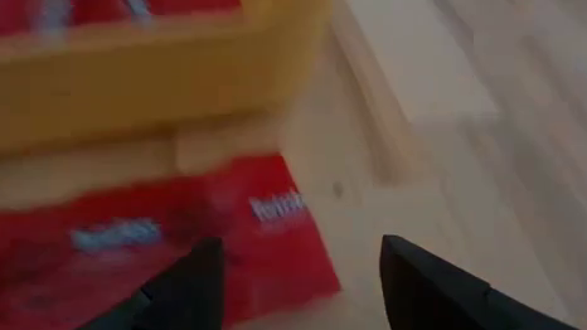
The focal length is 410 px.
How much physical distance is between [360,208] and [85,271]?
0.093m

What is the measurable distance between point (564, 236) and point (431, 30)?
0.115 meters

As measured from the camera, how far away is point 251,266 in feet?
0.416

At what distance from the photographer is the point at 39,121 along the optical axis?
0.423 ft

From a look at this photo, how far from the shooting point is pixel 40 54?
0.107m

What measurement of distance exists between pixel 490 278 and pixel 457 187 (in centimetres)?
3.5

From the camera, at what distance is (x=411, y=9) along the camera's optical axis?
0.224 meters

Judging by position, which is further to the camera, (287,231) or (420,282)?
(287,231)

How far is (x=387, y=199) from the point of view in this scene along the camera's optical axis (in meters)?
0.148

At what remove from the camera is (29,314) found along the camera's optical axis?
0.365 feet

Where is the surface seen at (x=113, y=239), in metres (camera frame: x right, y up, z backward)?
(-0.058, -0.024, -0.127)

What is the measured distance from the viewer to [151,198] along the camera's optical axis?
0.139m

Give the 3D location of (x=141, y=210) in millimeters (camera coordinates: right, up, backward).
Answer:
(-52, -16, -135)

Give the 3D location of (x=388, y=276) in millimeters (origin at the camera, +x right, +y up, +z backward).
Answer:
(22, -27, -99)

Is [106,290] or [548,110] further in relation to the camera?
[548,110]

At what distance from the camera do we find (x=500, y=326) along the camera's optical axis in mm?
62

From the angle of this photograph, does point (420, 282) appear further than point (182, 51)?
No

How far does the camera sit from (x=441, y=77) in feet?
0.628

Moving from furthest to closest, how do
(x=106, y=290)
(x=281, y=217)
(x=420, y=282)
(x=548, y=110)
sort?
(x=548, y=110)
(x=281, y=217)
(x=106, y=290)
(x=420, y=282)

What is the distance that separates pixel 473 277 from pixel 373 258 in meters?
0.054

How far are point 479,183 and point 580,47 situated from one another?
11.1 centimetres

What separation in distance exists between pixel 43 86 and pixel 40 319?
0.069 meters

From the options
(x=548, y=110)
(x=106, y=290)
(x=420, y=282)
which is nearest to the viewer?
(x=420, y=282)
